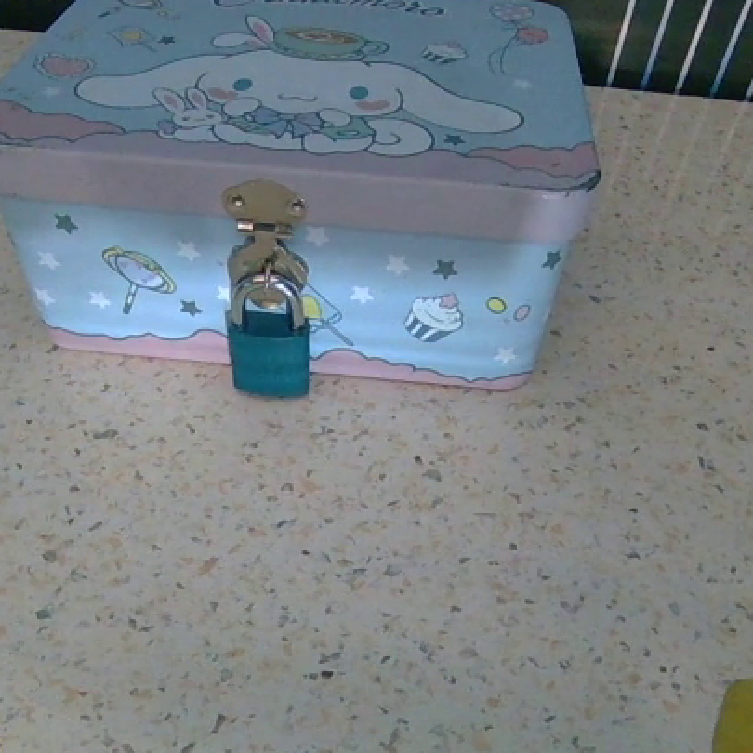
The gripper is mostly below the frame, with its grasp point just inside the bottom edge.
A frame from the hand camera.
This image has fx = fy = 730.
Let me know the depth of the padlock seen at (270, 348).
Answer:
0.221 metres
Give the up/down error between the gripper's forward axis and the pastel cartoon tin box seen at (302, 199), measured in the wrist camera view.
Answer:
up: 0.046 metres
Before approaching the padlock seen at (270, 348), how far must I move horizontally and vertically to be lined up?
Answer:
left: 0.023 metres, up: 0.002 metres
